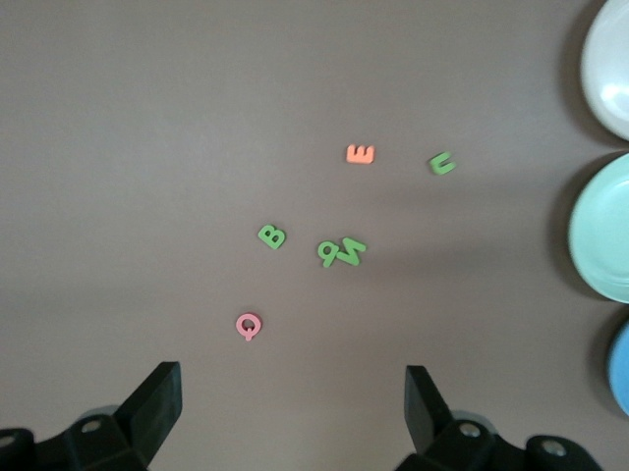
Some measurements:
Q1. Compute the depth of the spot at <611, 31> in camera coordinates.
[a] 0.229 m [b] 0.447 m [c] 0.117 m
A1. [b]

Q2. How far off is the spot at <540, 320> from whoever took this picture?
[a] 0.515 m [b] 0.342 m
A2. [a]

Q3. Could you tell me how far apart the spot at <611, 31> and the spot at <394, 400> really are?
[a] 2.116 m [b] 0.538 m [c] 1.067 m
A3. [b]

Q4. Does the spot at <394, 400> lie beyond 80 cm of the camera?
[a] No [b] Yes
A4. [a]

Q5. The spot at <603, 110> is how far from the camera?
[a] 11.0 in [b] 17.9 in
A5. [b]

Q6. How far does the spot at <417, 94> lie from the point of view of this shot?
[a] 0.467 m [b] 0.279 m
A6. [a]

